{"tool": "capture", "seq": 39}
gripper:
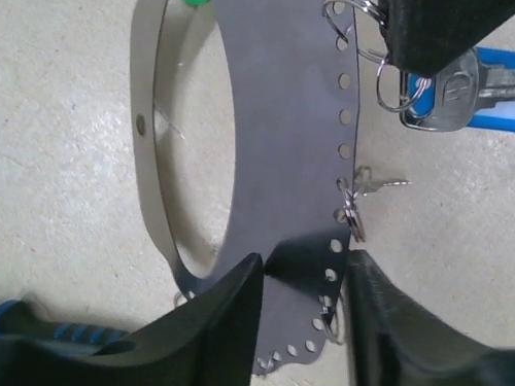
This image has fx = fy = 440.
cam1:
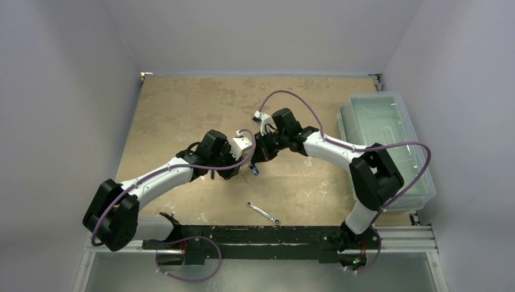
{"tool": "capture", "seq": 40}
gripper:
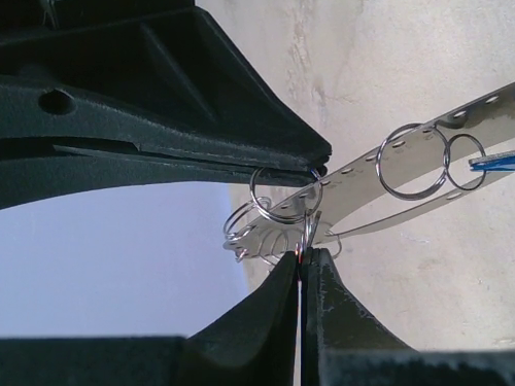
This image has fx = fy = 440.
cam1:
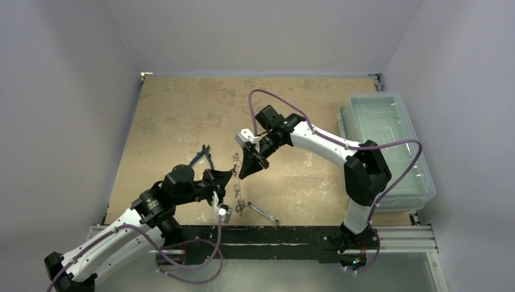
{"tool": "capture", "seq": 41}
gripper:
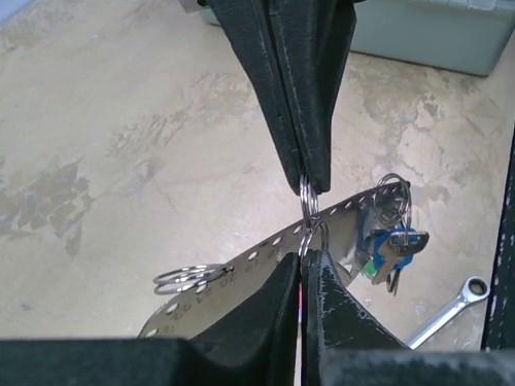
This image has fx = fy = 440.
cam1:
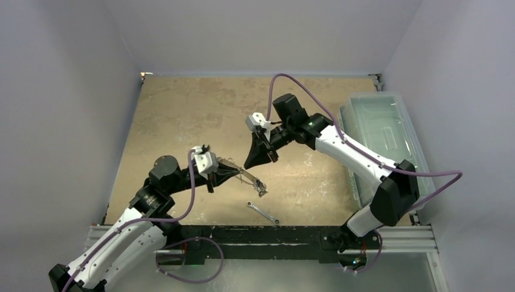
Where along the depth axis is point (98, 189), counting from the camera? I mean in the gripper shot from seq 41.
roughly 48.0 cm
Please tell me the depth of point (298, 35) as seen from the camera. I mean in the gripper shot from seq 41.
roughly 12.5 cm
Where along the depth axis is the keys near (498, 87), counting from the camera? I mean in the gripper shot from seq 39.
roughly 9.9 cm
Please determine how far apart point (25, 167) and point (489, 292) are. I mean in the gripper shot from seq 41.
roughly 48.0 cm
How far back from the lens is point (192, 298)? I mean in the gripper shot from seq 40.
roughly 74.8 cm
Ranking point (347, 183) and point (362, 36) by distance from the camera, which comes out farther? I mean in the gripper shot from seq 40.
point (362, 36)
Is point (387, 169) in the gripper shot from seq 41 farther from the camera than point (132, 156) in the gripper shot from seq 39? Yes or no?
yes
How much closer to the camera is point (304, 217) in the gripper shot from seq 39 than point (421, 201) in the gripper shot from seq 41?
27.4 cm
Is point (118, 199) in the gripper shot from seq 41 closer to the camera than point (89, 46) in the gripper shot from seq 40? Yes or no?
no
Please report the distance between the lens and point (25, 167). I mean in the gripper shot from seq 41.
roughly 51.2 cm
